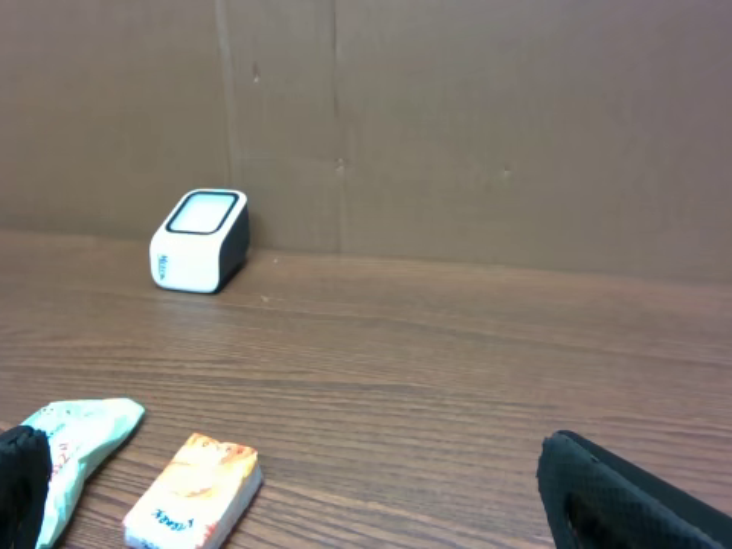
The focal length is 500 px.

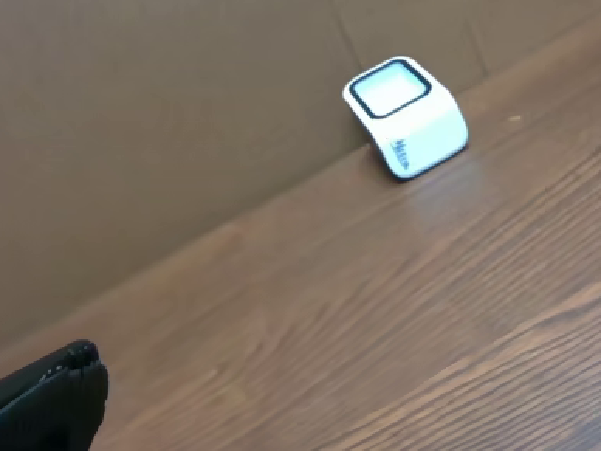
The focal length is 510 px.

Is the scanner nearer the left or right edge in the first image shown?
left

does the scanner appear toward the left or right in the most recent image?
right

